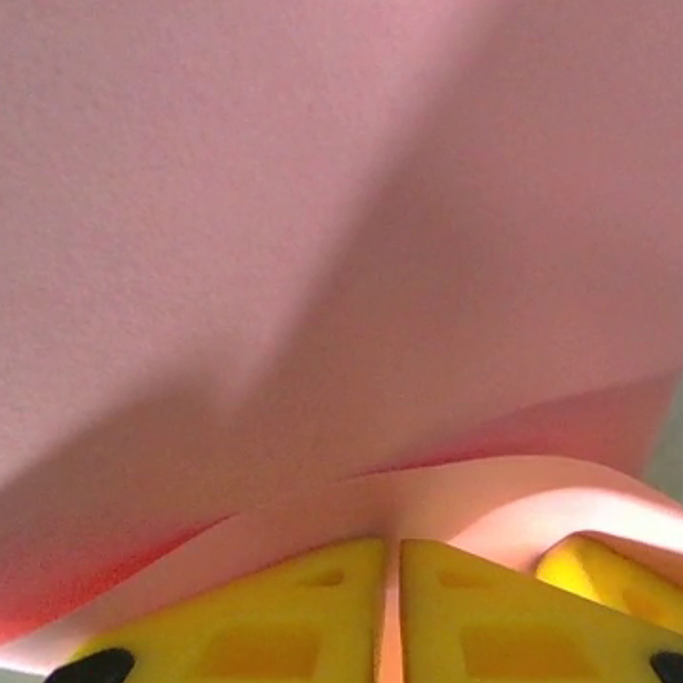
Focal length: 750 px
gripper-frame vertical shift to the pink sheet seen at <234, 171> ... up by 5.5 cm
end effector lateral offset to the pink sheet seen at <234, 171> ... left by 1.3 cm
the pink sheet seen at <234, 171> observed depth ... 5.9 cm
